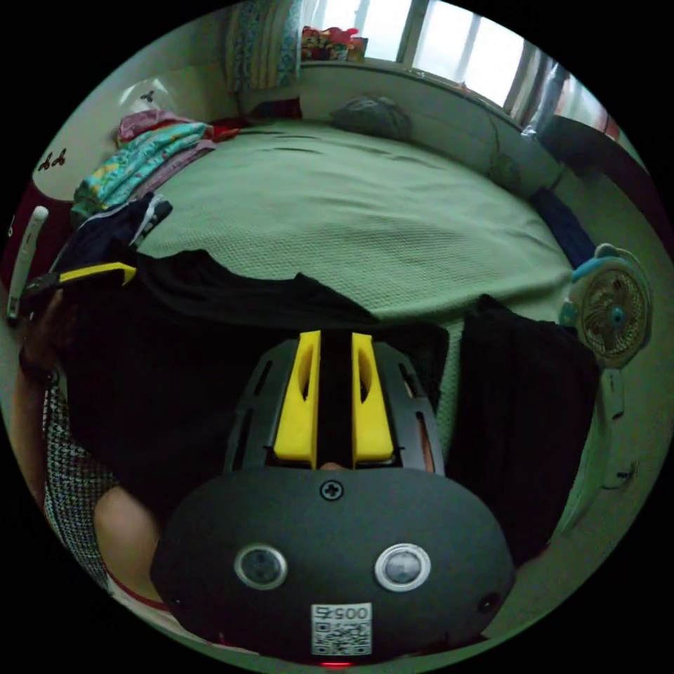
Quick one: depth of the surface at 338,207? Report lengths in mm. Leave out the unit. 311
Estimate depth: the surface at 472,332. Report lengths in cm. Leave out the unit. 18.3
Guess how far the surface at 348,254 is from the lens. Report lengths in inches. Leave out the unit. 10.7
